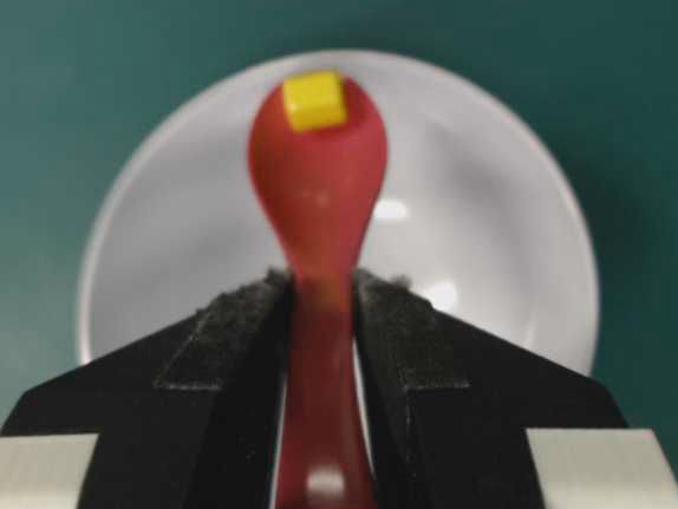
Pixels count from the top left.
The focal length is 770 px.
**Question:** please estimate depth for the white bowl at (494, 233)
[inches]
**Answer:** Roughly 10.5 in.

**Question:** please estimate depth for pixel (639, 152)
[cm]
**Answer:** 29.3 cm, roughly.

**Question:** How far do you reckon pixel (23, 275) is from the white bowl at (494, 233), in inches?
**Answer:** ~7.6 in

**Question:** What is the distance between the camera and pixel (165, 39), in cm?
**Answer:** Approximately 33.3 cm.

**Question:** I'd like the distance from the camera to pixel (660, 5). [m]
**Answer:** Roughly 0.308 m from the viewpoint.

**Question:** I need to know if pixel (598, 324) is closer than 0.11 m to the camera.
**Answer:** no

